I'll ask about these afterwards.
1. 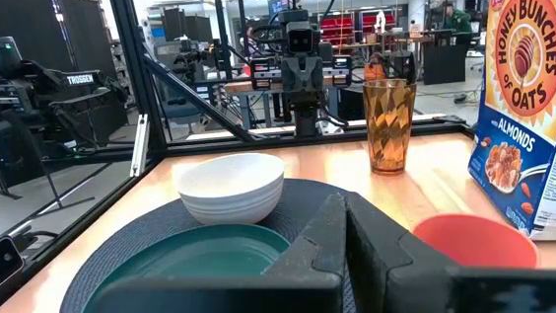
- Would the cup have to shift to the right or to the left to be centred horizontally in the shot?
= left
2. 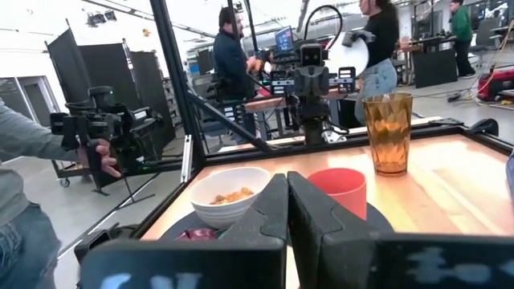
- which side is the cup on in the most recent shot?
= right
